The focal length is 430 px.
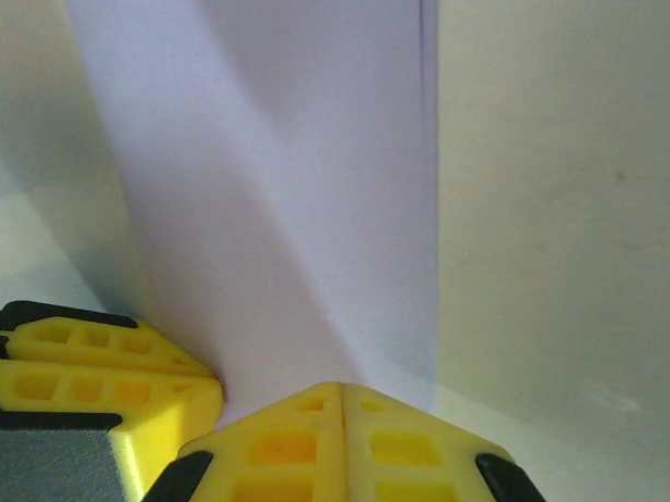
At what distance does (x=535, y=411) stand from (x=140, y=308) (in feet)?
0.43

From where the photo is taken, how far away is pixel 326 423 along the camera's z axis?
72mm

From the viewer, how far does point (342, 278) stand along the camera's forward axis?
10.2 centimetres

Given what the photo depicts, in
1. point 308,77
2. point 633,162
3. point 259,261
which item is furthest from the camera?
point 259,261

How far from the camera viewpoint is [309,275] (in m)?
0.11

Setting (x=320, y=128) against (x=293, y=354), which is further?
(x=293, y=354)

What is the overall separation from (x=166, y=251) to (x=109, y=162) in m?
0.03

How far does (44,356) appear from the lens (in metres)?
0.12

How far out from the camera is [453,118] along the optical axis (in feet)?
0.25

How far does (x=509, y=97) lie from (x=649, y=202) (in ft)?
0.09

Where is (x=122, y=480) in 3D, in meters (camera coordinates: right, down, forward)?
(-0.056, 0.061, 0.112)

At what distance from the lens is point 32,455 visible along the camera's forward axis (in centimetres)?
10.0

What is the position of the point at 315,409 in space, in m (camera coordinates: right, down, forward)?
(-0.004, 0.030, 0.081)

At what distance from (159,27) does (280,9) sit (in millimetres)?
37

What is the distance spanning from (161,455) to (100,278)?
7.5cm

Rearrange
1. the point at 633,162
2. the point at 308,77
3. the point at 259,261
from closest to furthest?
the point at 633,162, the point at 308,77, the point at 259,261

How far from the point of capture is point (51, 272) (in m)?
0.18

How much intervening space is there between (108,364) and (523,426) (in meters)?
0.12

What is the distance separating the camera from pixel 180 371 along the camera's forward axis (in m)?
0.14

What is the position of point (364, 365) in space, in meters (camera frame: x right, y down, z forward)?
(0.008, 0.029, 0.108)

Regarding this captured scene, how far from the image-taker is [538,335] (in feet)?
0.27

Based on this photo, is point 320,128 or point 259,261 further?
point 259,261

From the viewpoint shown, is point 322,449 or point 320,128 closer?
point 322,449
